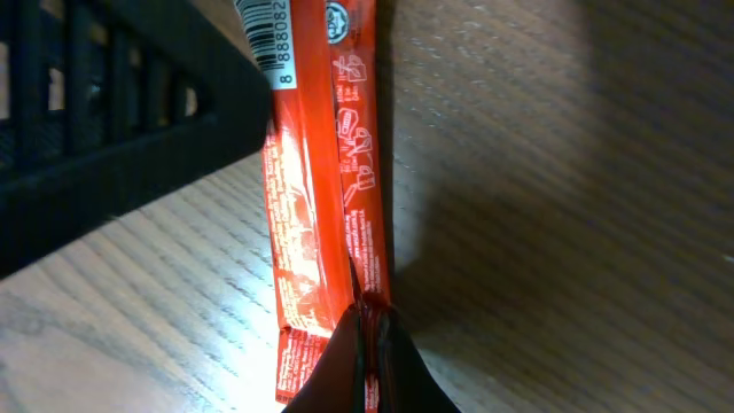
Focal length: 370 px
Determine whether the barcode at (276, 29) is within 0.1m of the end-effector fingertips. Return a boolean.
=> True
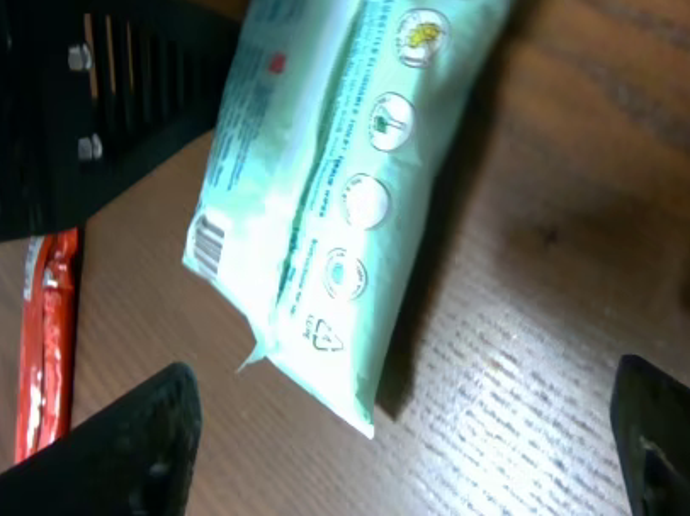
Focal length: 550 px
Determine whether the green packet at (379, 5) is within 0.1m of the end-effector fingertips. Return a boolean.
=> True
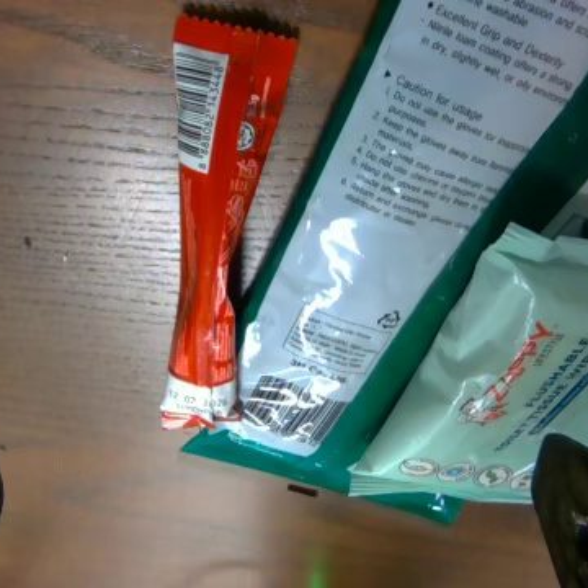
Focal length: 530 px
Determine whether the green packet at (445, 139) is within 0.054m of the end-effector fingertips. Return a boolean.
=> False
